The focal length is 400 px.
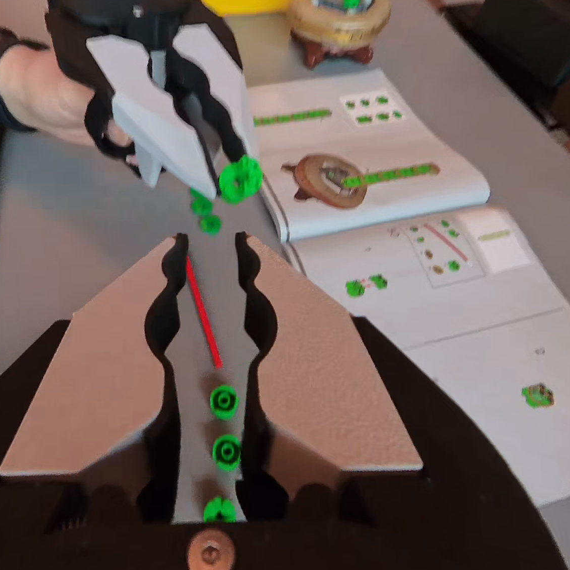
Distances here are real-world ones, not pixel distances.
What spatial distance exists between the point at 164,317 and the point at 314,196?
0.24m

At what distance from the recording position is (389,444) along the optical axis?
0.236 ft

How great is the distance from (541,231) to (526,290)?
0.209ft

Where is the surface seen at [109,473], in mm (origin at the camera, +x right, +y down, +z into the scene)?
(-29, 31, 63)

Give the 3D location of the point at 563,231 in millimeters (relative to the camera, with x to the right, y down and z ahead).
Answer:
(210, -42, 354)

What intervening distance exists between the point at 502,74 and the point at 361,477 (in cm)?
54.1

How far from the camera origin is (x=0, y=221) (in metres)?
0.27

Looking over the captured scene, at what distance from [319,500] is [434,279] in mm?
265

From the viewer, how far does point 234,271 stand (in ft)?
0.94

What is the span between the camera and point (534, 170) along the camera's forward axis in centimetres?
39.1

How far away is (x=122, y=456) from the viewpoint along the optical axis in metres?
0.06

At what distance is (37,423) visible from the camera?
0.214ft

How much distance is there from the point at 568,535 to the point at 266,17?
1.774 ft

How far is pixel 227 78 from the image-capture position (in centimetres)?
19.4

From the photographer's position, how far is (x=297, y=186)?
326 millimetres

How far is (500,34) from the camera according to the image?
48.7 centimetres

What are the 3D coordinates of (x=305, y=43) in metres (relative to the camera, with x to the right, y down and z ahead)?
(0.017, -0.254, 0.428)
